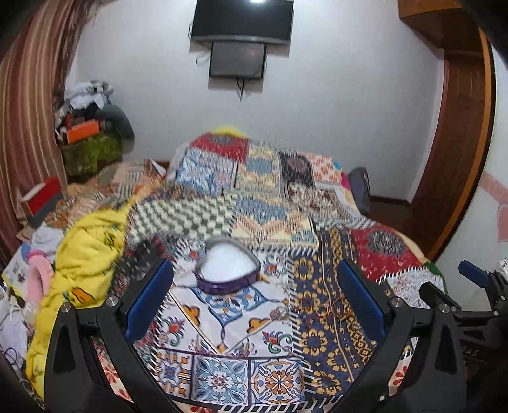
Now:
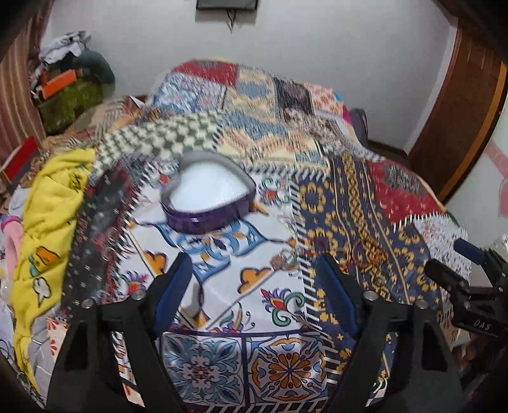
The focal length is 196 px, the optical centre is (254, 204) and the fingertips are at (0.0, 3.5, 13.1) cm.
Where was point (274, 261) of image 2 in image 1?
[272, 314]
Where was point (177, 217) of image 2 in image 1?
[205, 283]
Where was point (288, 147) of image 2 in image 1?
[286, 229]
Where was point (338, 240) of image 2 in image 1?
[321, 299]
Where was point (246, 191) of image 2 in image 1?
[254, 267]
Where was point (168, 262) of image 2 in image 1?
[200, 313]
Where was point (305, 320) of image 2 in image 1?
[291, 351]
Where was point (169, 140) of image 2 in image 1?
[195, 223]
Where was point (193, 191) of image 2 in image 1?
[216, 266]
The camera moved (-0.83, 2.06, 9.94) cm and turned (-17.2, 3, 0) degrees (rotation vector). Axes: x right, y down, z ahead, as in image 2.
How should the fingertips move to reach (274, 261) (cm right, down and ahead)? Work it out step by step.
Same point in image 1: (272, 314)
Lens distortion: too large to triangulate
Depth by eye ≈ 18.9 cm
Right of the camera ≈ 2.0 cm
Down from the camera ≈ 5.7 cm
From the fingertips = (right, down, depth) − fingertips = (2.0, 5.7, 18.9) − (0.0, 3.5, 13.1) = (2.0, 2.2, 5.8) cm
Between the fingers? no
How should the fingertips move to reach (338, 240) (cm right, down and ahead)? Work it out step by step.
Same point in image 1: (321, 299)
Lens distortion: too large to triangulate
Depth by eye ≈ 21.8 cm
Right of the camera ≈ 10.1 cm
Down from the camera ≈ 4.4 cm
From the fingertips = (right, down, depth) − fingertips = (10.1, 4.4, 21.8) − (0.0, 3.5, 13.1) = (10.1, 0.9, 8.7) cm
Between the fingers? no
